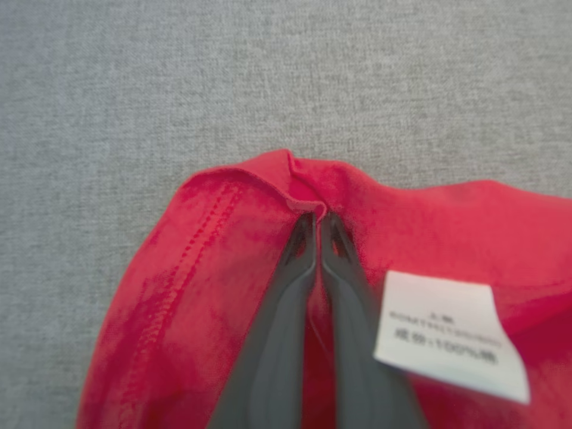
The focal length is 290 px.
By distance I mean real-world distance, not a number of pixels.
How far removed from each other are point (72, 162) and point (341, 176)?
3.67 inches

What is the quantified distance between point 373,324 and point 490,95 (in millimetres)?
93

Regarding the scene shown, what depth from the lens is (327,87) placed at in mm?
102

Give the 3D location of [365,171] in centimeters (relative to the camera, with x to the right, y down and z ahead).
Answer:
(2.7, -1.5, 9.6)

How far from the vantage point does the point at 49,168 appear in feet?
0.347

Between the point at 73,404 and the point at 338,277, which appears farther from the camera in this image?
the point at 73,404

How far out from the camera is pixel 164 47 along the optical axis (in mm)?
110

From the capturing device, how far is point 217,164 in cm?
10.1

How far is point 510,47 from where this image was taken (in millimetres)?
100

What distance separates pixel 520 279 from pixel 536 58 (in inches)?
3.31

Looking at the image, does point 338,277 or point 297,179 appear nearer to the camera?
point 338,277

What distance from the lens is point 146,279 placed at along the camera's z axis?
94 millimetres

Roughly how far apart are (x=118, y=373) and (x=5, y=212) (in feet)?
0.228

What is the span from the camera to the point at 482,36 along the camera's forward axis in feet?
0.334

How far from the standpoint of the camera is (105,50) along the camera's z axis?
0.111 meters

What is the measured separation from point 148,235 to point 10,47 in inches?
3.94

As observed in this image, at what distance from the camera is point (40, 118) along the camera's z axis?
109 mm

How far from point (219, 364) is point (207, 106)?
0.086m

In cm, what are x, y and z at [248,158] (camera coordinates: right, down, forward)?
(-1.3, -1.9, 10.0)

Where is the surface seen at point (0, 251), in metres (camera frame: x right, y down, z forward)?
(-0.098, 0.013, 0.104)
